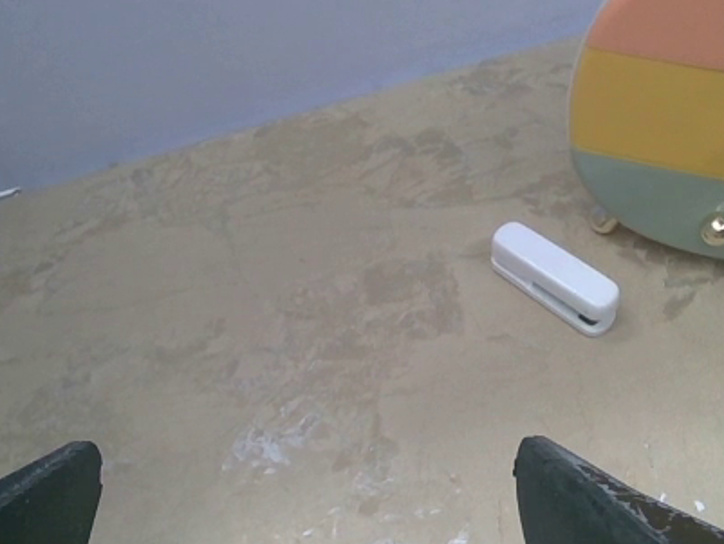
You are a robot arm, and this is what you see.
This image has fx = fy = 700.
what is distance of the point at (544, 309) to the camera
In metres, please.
0.538 metres.

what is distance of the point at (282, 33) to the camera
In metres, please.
0.675 metres.

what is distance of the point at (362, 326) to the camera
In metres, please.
0.551 metres.

